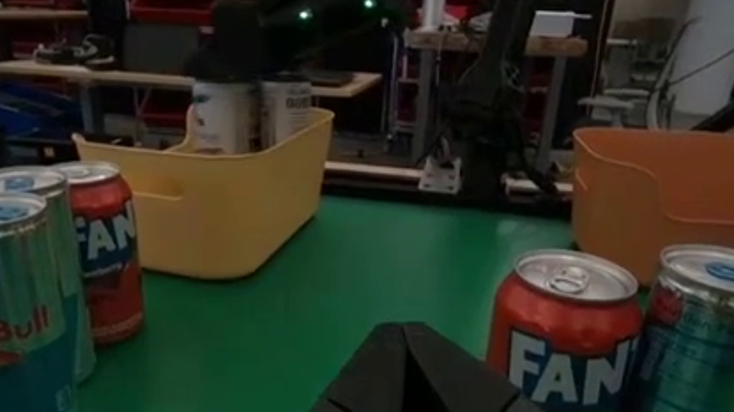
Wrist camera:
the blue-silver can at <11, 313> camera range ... 11.0 in
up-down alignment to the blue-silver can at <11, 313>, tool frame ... 2.7 in down
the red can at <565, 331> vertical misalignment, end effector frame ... 2.4 in down
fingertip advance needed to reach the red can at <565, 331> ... 4.8 in
